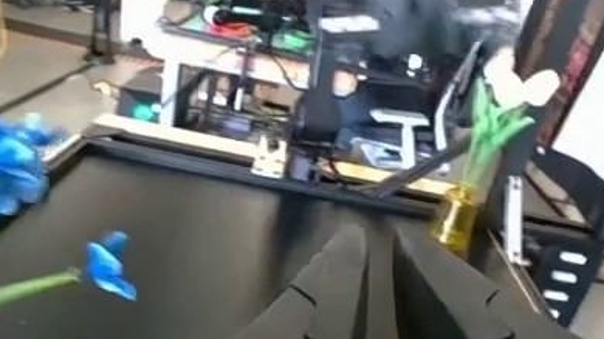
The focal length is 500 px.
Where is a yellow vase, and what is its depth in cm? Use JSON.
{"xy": [453, 223], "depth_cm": 80.5}
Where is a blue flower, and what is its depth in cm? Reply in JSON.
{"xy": [106, 270], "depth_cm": 20.6}
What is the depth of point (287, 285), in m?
0.64
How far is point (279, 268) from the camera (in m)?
0.67
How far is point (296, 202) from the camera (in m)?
0.85
